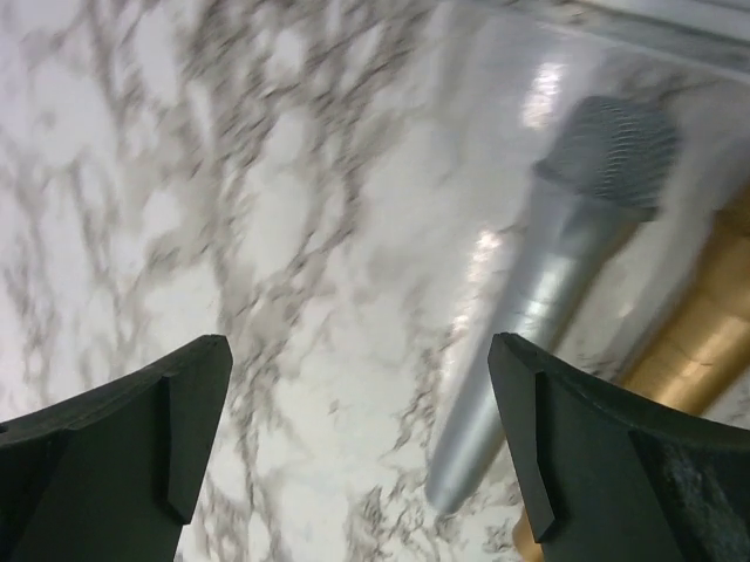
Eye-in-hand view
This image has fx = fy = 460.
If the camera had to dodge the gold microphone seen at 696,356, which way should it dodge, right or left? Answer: left
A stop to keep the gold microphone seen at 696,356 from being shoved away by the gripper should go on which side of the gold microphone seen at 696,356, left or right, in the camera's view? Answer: right
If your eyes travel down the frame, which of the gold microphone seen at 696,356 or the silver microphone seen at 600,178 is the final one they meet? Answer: the gold microphone
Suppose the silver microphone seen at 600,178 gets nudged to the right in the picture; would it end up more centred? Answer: no
